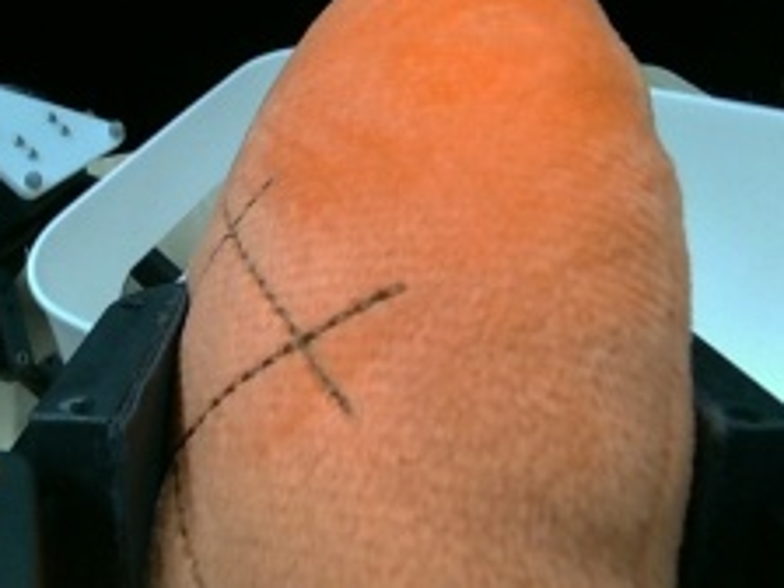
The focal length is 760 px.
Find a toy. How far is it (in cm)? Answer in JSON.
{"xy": [439, 337], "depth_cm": 6.5}
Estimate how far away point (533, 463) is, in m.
0.061
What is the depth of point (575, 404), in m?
0.063
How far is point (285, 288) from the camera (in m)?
0.072
